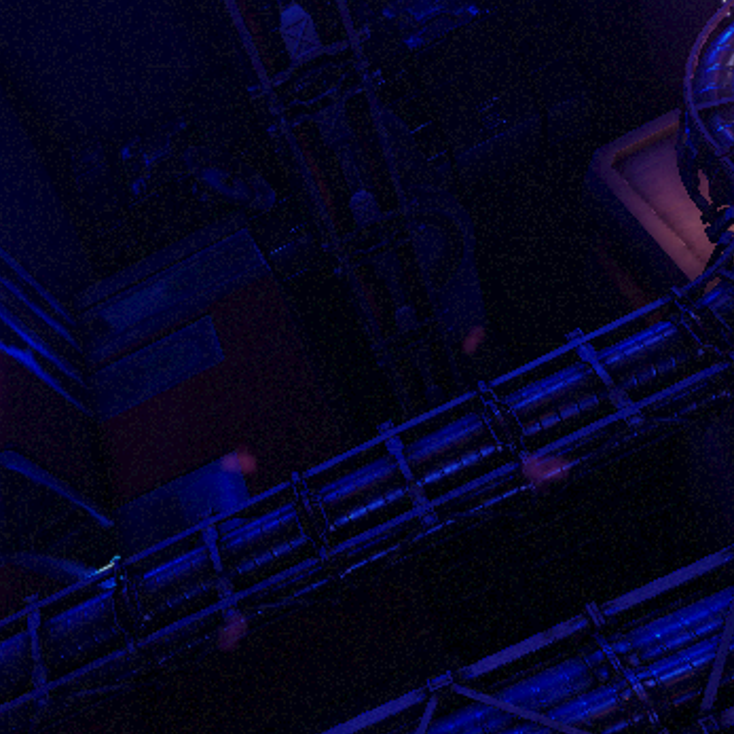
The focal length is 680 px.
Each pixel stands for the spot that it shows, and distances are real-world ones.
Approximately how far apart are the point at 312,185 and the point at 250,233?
2092cm

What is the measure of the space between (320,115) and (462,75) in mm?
44873

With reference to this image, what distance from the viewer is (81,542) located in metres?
26.4

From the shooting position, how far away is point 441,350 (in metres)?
26.4

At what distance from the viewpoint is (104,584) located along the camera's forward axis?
1035 inches

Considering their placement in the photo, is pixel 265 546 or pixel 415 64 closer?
pixel 265 546

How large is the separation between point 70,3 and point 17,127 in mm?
10422

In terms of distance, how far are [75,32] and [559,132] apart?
40.0 metres

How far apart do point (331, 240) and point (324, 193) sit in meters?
1.30

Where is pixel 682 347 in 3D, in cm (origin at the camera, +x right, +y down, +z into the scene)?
(729, -34, 1586)

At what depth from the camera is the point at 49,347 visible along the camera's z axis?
33177 mm

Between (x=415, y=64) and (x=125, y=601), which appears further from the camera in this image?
(x=415, y=64)

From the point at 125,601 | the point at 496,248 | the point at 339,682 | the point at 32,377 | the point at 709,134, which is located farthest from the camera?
the point at 496,248

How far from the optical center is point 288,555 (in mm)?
16085

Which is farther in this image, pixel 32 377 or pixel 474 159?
pixel 474 159

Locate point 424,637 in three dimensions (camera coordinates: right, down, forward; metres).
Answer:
(2.03, 9.67, 22.86)

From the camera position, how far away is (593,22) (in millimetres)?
53960

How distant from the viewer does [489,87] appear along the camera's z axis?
5823cm

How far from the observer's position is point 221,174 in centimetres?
4177

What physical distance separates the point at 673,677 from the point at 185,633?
11.5 metres

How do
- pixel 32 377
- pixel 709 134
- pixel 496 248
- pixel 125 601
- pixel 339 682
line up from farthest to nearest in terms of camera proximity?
pixel 496 248 → pixel 32 377 → pixel 339 682 → pixel 709 134 → pixel 125 601

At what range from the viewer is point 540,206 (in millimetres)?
58743

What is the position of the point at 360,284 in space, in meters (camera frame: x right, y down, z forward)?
(-0.21, -2.54, 22.91)
